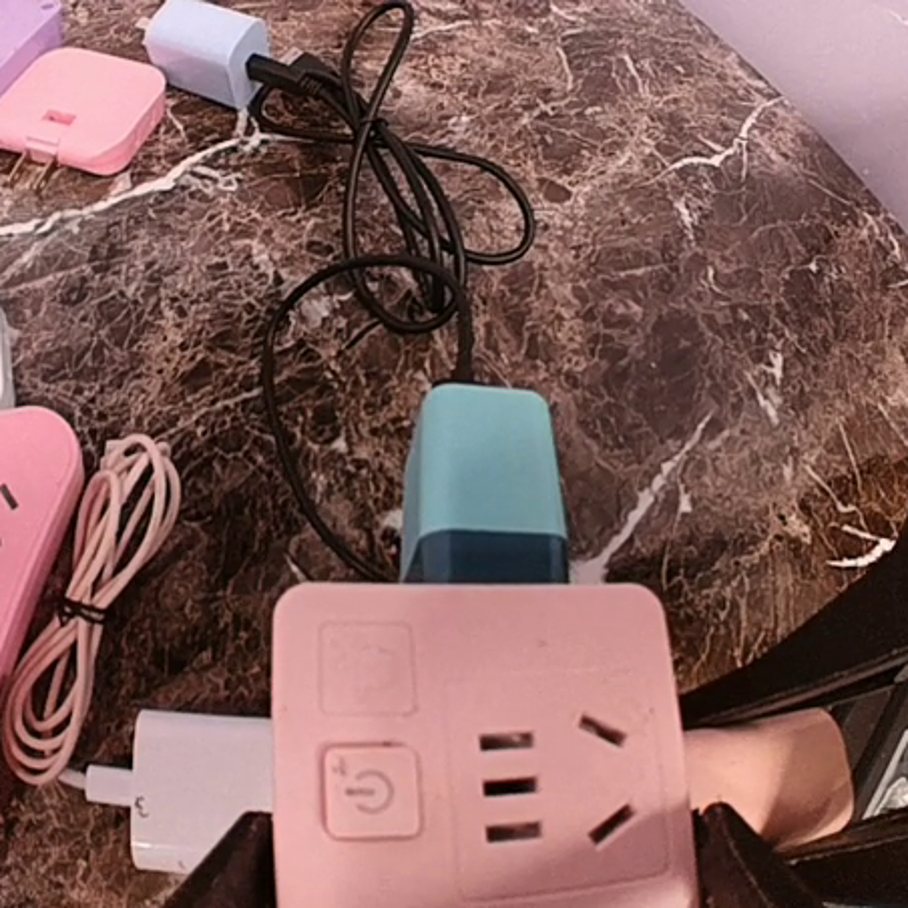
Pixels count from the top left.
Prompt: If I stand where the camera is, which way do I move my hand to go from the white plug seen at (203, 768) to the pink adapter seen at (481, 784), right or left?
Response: right

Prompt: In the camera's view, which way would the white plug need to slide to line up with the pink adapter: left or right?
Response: right

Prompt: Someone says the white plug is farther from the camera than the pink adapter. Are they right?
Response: yes

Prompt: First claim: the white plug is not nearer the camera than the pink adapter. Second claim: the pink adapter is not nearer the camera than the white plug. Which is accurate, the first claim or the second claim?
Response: the first claim

